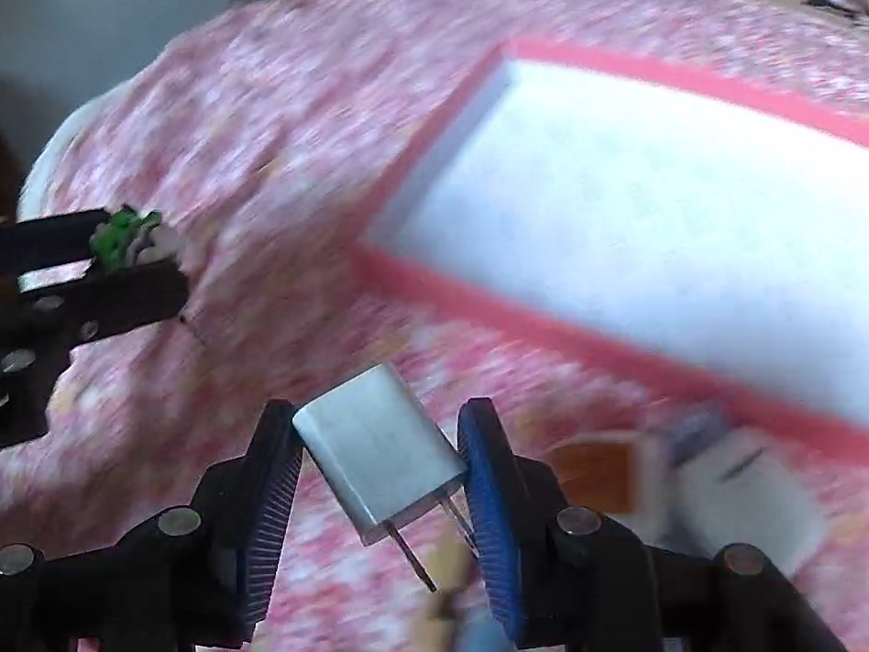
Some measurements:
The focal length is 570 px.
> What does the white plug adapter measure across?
About 24 mm.
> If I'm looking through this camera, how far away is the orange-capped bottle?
About 147 mm.
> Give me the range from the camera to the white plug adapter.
About 105 mm.
